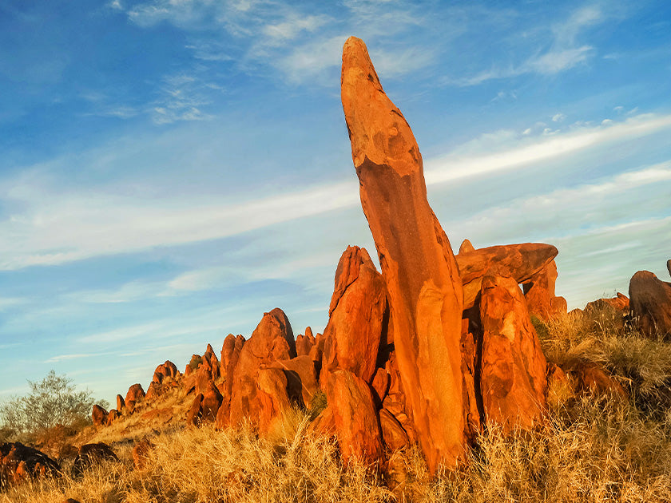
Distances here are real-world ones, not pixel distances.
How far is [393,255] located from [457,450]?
2967 millimetres

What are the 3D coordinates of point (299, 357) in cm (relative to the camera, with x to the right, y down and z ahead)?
(-93, 278, 1428)

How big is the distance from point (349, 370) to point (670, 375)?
572 centimetres

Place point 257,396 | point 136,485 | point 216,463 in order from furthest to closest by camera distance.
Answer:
1. point 257,396
2. point 136,485
3. point 216,463

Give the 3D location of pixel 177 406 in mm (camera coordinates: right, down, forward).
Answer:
(-7928, 7810, 27306)

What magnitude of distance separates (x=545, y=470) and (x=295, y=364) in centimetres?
786

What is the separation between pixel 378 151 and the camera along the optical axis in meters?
7.86

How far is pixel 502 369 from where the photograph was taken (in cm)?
846

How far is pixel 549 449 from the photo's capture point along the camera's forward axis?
7374 mm

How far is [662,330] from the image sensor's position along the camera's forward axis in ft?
39.5

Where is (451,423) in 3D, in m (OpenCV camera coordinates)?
(1.71, 2.52, 7.93)

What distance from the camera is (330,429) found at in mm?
8993

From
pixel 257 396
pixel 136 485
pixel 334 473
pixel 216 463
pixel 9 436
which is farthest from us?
pixel 9 436

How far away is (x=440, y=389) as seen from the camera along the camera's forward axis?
7.97 metres

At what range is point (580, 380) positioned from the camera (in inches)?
374

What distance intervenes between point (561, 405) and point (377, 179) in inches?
181

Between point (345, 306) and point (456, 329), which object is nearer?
point (456, 329)

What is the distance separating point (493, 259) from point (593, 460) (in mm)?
5045

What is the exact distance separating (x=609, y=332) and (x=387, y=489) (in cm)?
738

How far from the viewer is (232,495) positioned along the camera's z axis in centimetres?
814

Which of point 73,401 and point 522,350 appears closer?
point 522,350

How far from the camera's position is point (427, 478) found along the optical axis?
7807 millimetres
